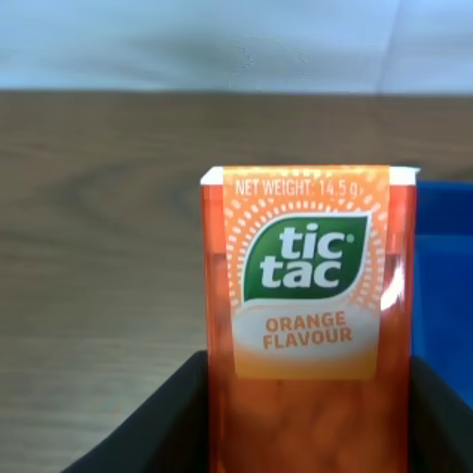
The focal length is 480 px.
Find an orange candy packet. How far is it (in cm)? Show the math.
Pixel: (307, 225)
Edges: (207, 319), (409, 319)
Size in the image = 409 − 207 = 202 px
True size ≈ 3.4 cm
Distance from the camera = focal length × true size ÷ size in the image = 480 × 3.4 ÷ 202 = 8.1 cm
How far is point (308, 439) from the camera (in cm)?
8.0
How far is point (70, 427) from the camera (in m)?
0.320
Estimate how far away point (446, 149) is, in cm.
40.0
